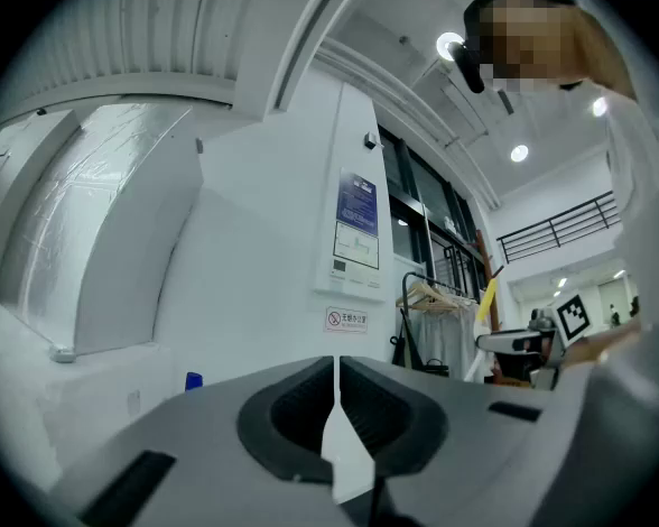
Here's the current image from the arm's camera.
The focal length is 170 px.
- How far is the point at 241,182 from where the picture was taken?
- approximately 75.3 cm
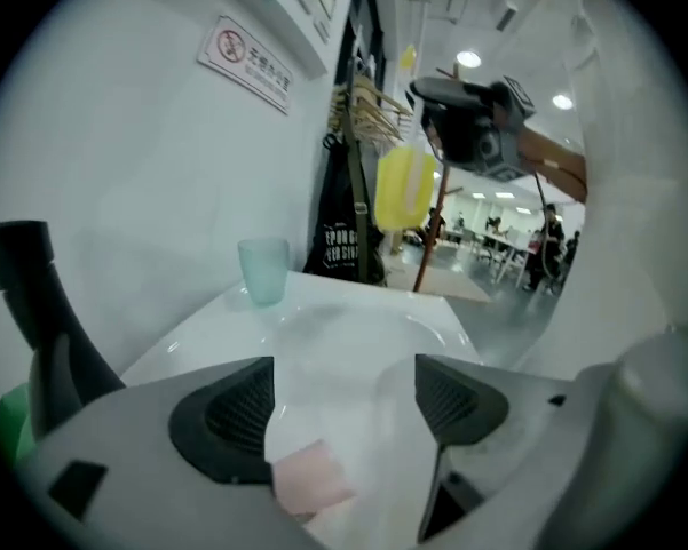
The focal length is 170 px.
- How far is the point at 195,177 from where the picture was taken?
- approximately 17.9 cm
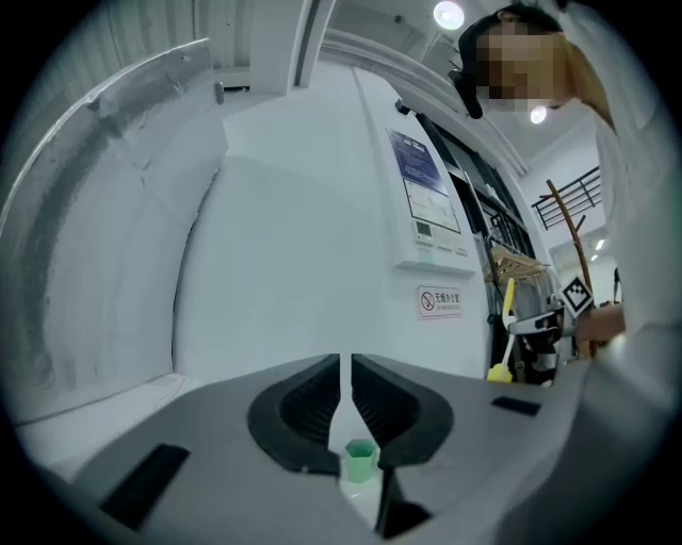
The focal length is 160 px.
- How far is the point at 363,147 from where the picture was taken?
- approximately 65.5 cm
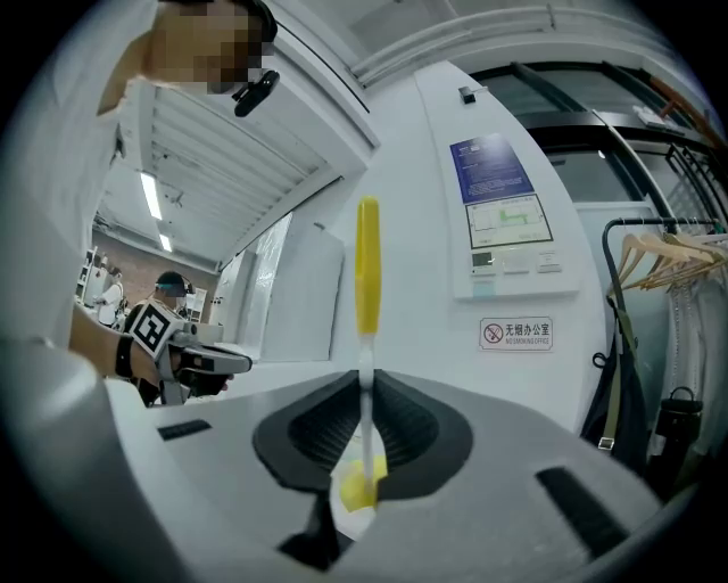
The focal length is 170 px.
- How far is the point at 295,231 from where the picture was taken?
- approximately 76.3 cm
